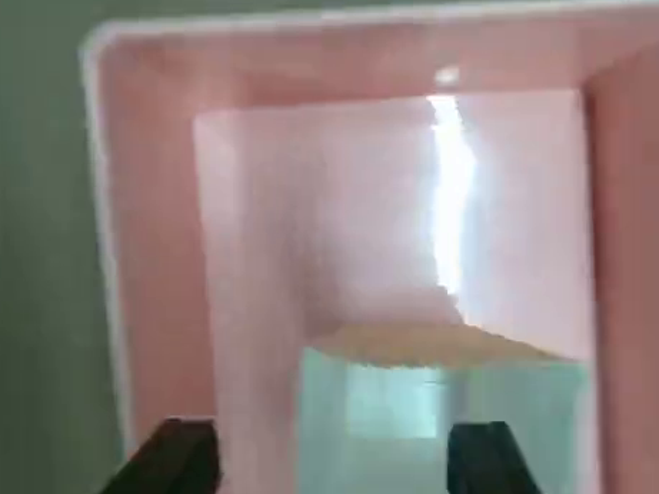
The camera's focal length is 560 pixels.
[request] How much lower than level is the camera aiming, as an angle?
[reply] About 87 deg
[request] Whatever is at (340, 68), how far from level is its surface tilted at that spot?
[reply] About 86 deg
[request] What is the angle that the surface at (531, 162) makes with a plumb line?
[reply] About 90 deg
